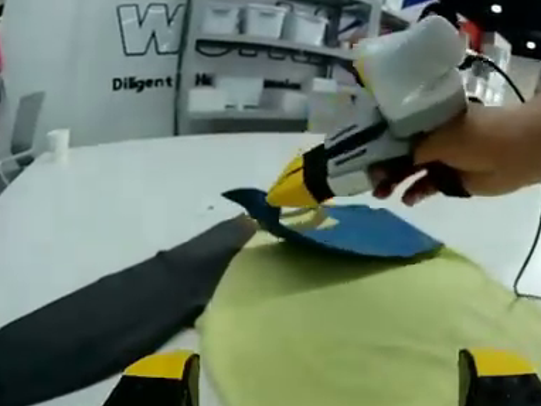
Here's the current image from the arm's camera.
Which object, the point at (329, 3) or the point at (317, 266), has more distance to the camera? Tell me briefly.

The point at (329, 3) sits farther back.

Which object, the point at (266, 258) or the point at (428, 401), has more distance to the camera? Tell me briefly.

The point at (266, 258) sits farther back.

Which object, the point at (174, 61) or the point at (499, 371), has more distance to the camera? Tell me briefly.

The point at (174, 61) sits farther back.

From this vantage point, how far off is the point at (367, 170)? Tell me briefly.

0.215 meters or so.

